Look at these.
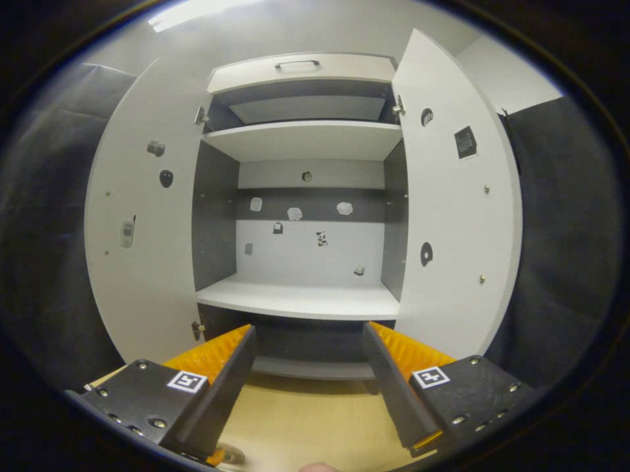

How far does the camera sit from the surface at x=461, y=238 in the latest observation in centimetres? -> 20.0 cm.
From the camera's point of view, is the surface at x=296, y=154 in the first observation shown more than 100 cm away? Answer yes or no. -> No.
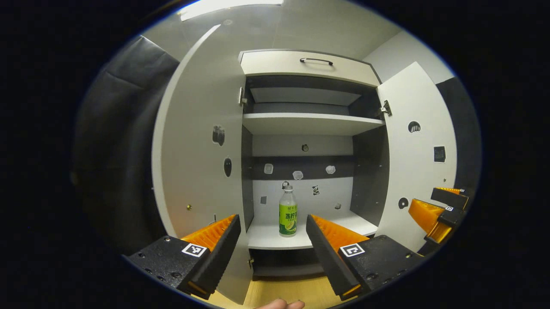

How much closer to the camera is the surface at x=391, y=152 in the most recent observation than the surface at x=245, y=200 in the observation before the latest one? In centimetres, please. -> 35.5 cm.
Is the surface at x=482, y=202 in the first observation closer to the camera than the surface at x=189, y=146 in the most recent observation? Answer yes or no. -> No.
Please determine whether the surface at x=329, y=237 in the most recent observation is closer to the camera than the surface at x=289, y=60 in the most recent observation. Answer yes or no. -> Yes.
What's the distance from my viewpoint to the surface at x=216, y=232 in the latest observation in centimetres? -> 10.0 cm.
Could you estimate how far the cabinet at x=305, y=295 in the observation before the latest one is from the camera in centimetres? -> 53.4 cm.
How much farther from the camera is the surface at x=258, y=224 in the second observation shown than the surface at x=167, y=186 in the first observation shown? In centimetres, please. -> 17.3 cm.
